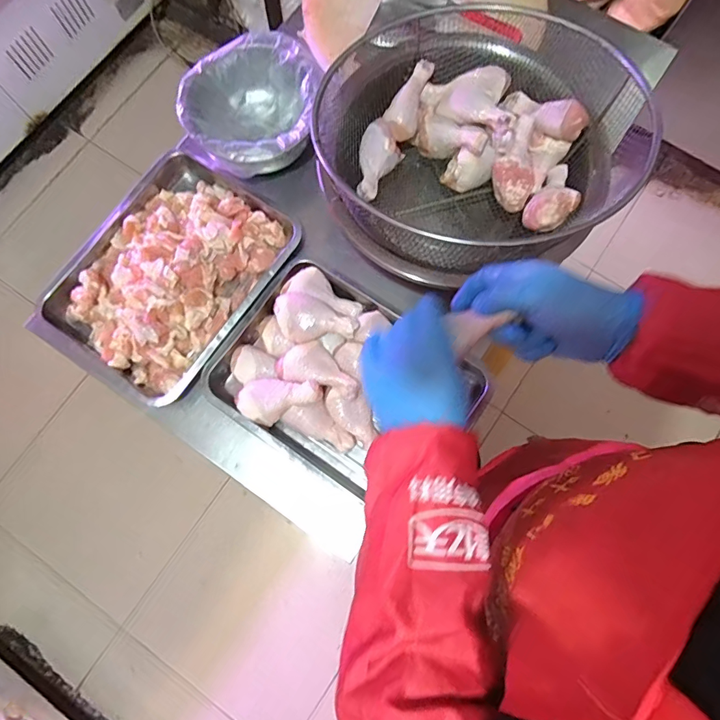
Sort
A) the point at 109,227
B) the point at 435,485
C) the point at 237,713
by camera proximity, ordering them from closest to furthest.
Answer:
1. the point at 435,485
2. the point at 109,227
3. the point at 237,713

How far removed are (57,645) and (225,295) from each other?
4.237 feet

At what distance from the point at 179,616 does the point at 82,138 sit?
1695 millimetres

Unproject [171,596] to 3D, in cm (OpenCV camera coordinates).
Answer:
(-56.3, 70.7, 131.2)

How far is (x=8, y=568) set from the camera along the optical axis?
51.21 inches

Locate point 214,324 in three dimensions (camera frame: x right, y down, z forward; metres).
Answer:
(-0.211, -0.051, 0.653)

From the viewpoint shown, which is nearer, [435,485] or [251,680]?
[435,485]

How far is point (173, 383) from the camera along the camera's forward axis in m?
0.639

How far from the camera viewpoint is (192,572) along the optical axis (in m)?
1.336

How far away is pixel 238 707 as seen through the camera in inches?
49.00

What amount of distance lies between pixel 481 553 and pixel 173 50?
6.768 ft

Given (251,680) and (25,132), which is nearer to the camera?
(251,680)

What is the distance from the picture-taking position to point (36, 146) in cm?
163.5

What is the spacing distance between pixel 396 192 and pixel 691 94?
4.108ft

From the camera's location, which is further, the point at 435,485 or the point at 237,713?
the point at 237,713

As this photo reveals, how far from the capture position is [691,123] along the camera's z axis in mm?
1478

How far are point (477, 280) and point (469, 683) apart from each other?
1.062 feet

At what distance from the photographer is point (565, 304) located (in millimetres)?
376

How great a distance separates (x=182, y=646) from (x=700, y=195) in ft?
7.278

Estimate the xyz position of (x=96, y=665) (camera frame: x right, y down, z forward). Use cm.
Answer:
(-73.4, 85.2, 121.5)

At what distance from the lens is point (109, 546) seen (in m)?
1.349

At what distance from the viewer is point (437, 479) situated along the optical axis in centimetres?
35.2

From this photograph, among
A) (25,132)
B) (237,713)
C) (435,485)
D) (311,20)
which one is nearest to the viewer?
(435,485)
